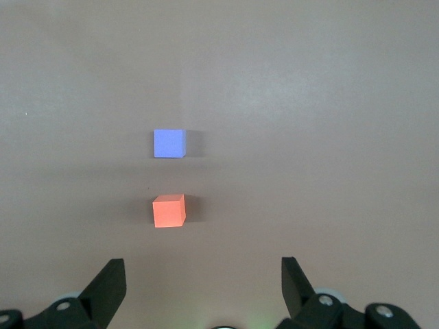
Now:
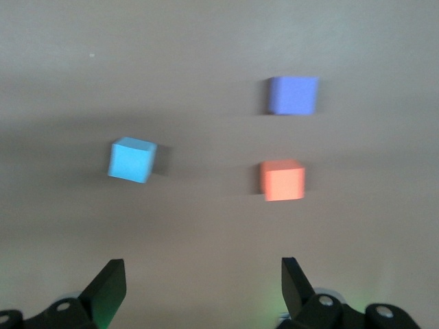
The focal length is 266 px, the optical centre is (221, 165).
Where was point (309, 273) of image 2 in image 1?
[207, 298]
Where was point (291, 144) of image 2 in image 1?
[177, 182]
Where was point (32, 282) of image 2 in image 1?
out of view
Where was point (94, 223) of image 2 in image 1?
[22, 244]
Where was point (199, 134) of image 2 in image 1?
[105, 172]
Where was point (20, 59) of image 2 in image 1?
out of view
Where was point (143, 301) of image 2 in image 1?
hidden
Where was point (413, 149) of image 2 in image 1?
[280, 188]
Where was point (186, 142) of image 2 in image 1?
[96, 179]
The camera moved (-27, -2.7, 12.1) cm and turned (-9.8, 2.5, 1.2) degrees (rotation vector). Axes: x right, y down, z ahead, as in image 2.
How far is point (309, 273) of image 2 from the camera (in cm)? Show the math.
In image 1: (207, 298)
Lens distortion: small
Without the rotation = (207, 298) rotated by (9.8, -2.5, -1.2) degrees = (199, 246)
Parallax in x = 199 - 309 = -110 px
Pixels from centre = 199 - 221 = -22 px
Depth = (focal length * move right - pixels from centre * move ahead) / parallax = (266 * (-27) - (-22) * 12.1) / (-110) = (-7182 - (-266.2)) / (-110) = -6915.8 / (-110) = 62.9 cm
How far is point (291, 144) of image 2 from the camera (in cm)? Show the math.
In image 1: (177, 182)
Lens distortion: small
Without the rotation = (177, 182) rotated by (9.8, -2.5, -1.2) degrees = (165, 137)
Parallax in x = 165 - 291 = -126 px
Pixels from centre = 165 - 221 = -56 px
Depth = (focal length * move right - pixels from centre * move ahead) / parallax = (266 * (-27) - (-56) * 12.1) / (-126) = (-7182 - (-677.6)) / (-126) = -6504.4 / (-126) = 51.6 cm
